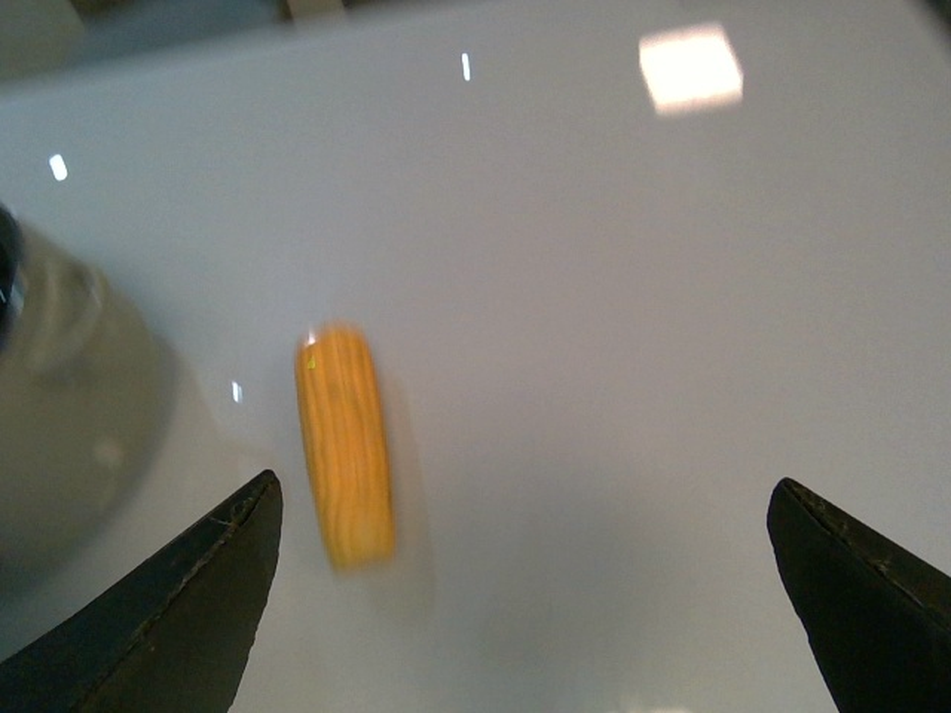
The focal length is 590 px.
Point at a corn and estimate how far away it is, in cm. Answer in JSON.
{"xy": [338, 397], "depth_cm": 36.3}
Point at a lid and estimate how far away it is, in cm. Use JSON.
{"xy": [11, 244], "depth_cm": 33.3}
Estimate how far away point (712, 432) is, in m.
0.38
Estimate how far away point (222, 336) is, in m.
0.46
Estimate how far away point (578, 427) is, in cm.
39.2
